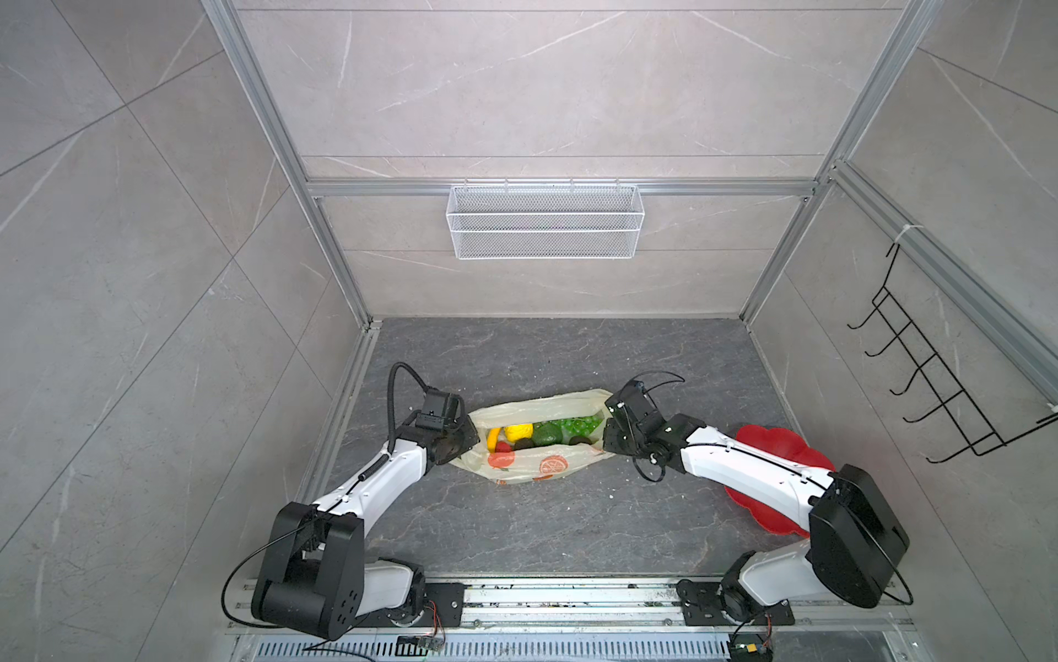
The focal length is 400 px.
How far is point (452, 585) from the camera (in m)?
0.771
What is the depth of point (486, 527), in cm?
84.5
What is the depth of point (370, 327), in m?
1.242
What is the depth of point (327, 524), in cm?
45.5
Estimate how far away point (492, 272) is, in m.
1.151
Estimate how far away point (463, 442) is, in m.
0.808
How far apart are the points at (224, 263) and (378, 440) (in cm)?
48.5
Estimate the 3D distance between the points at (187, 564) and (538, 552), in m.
0.594
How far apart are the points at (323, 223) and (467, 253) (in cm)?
36.5
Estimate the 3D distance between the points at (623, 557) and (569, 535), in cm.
11.4
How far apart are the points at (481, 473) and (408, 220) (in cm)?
64.7
